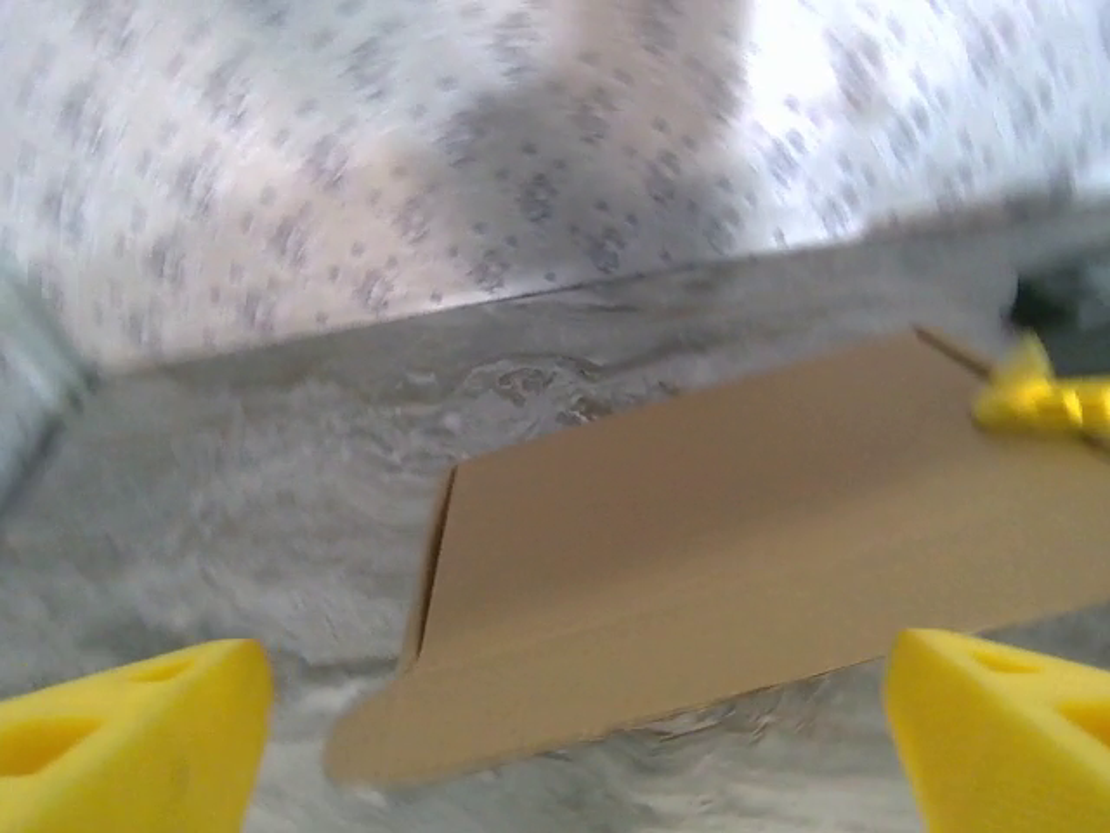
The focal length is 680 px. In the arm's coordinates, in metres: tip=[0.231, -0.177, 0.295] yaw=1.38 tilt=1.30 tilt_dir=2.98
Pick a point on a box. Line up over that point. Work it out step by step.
Box: pixel (729, 538)
Going straight down, the gripper lands: below the picture
Gap right in the picture ≈ 0.049 m
Gap up in the picture ≈ 0.130 m
Picture right, in the arm's axes = (cos(yaw), sin(yaw)) = (cos(1.38), sin(1.38)) = (0.190, 0.982)
Picture up, in the arm's axes = (-sin(yaw), cos(yaw)) = (-0.982, 0.190)
Move = gap right × picture right + gap up × picture up = 0.049 × (0.190, 0.982) + 0.130 × (-0.982, 0.190) = (-0.118, 0.073) m
Goal = tip + move = (0.231, -0.177) + (-0.118, 0.073) = (0.113, -0.104) m
Distance to move = √((-0.118)² + 0.073²) = 0.139 m
Lined up before the move (within 0.02 m)? 0.139 ≥ 0.02, so no
